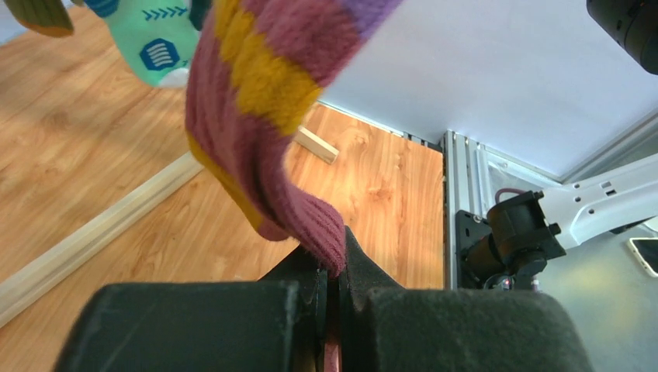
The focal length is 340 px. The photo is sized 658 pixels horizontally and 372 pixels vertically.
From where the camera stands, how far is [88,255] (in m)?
0.35

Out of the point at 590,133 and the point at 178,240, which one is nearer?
the point at 178,240

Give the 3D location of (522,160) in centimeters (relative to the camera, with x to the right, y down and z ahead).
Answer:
(40.6, -6.4, 71.9)

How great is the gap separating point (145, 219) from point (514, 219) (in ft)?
1.45

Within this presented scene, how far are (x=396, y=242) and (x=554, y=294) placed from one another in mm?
279

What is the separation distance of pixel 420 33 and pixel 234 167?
22.96 inches

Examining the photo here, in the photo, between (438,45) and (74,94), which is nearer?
(74,94)

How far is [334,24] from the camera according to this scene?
63mm

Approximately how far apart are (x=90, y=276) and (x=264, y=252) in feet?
0.59

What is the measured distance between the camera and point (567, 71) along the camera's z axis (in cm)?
56.9

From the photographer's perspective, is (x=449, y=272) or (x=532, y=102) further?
(x=532, y=102)

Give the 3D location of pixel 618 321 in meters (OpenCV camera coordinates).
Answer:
(0.463, 0.216, 0.541)

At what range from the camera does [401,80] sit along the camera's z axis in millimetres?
645

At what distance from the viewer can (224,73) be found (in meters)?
0.08

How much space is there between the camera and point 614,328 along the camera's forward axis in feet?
1.73

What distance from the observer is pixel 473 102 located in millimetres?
649

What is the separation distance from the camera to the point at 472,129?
27.34 inches

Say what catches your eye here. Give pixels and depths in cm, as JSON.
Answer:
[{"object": "striped sock", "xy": [256, 101], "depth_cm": 7.1}]
